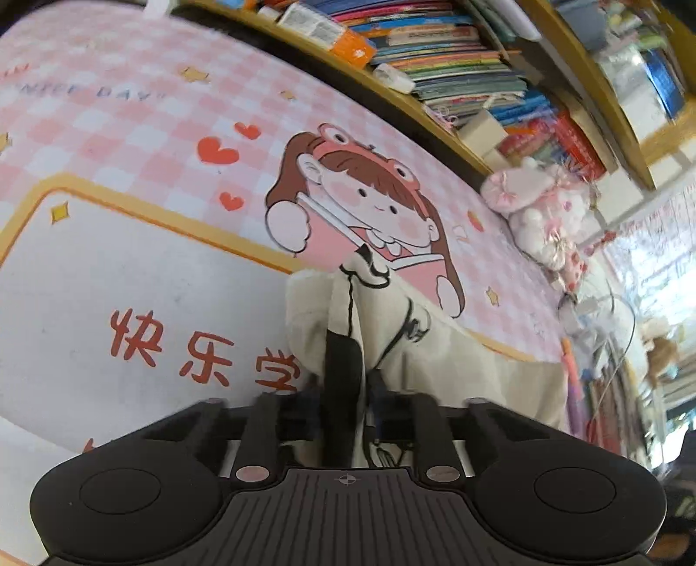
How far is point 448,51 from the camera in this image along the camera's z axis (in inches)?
15.64

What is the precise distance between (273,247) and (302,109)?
206 mm

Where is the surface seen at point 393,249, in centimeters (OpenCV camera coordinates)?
(3.9, -4.4, 27.7)

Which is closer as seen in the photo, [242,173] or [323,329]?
[323,329]

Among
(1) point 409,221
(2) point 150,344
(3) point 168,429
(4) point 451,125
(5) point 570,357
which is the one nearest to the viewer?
(3) point 168,429

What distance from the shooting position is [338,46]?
361 mm

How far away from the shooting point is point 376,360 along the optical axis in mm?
146

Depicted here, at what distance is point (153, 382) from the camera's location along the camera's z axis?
124 millimetres

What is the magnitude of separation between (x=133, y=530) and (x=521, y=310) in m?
0.450

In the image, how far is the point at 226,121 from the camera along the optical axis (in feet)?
0.759

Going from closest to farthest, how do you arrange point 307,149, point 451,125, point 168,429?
point 168,429
point 307,149
point 451,125

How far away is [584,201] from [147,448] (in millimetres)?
656

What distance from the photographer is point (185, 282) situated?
0.155 metres

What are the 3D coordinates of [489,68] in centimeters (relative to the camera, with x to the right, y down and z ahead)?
(23.7, -39.1, 40.8)

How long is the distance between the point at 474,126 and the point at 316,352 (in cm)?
51.0

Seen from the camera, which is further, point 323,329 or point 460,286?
point 460,286

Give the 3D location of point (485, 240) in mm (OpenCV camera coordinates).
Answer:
(193, -84, 427)

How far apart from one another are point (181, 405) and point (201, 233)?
99mm

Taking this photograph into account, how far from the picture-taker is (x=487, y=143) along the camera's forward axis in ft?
1.572

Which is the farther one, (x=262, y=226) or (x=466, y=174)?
(x=466, y=174)

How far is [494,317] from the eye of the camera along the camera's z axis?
0.335 meters

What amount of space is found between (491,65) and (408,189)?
32.3cm

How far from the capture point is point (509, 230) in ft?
1.751
